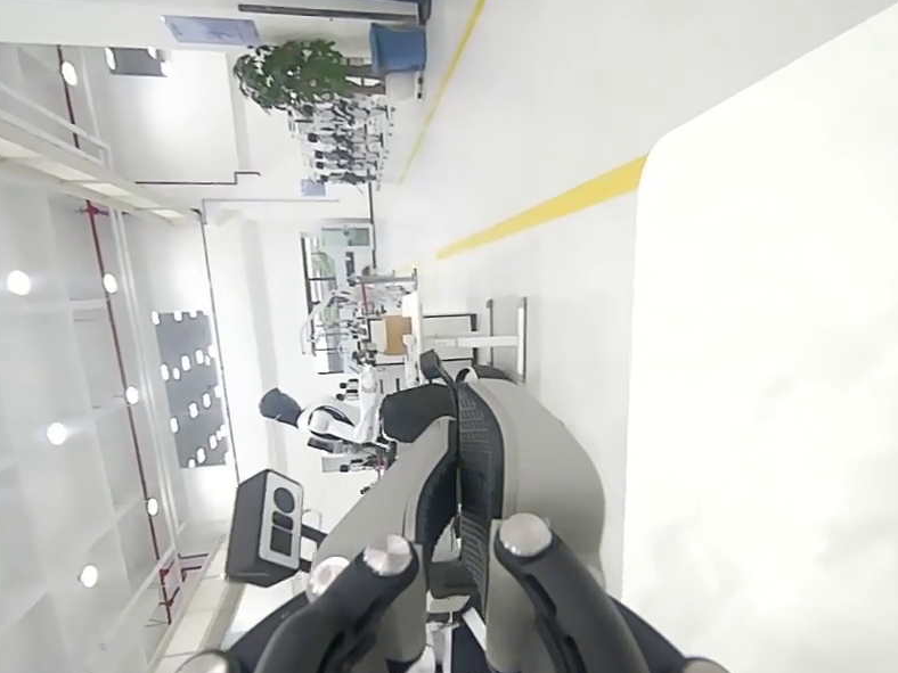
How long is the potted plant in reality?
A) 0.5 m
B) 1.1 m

B

